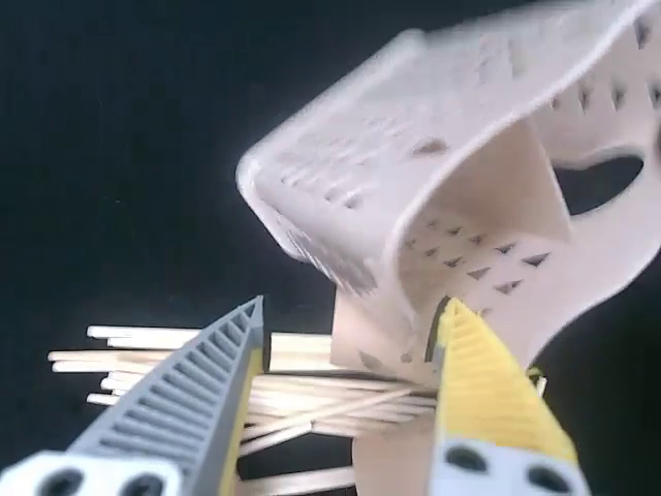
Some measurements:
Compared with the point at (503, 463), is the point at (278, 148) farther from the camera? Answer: yep
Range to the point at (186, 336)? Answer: 27.1 cm
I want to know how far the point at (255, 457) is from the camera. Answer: 28.0 cm
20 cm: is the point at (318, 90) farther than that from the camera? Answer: yep
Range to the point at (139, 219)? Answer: 27.1 cm
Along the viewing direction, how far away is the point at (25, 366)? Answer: 26.1 cm
